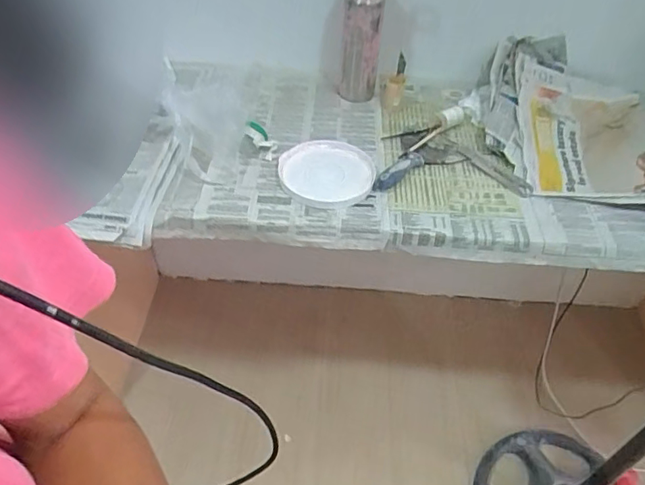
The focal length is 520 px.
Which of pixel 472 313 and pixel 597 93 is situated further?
pixel 472 313

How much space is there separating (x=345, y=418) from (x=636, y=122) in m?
1.041

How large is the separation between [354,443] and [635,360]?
1.184 m

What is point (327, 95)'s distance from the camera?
1.115 meters

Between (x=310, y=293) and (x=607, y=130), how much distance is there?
0.991 metres

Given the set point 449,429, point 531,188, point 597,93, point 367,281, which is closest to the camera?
point 531,188

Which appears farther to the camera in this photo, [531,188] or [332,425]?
[332,425]

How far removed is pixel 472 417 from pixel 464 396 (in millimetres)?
61

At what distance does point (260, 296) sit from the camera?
1717 mm

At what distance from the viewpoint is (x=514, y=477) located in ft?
4.435

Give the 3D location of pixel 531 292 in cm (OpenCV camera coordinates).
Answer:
(70.3, 16.7, 176.4)

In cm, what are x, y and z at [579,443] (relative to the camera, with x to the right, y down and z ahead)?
(69.0, 53.8, 140.9)

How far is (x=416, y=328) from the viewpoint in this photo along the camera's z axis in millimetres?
1752

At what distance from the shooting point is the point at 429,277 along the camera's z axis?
1.784m

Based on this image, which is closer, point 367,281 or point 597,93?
point 597,93

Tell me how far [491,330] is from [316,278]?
624 mm

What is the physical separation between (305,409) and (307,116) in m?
0.859

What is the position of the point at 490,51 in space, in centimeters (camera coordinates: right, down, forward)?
(39.5, -45.0, 123.6)

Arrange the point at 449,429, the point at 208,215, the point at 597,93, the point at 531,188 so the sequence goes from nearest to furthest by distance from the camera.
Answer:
the point at 208,215
the point at 531,188
the point at 597,93
the point at 449,429

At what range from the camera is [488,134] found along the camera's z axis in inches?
41.56

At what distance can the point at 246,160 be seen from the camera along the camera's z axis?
3.116 feet

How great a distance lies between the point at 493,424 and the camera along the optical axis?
145.7cm

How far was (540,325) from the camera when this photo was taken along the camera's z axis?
1.796 m
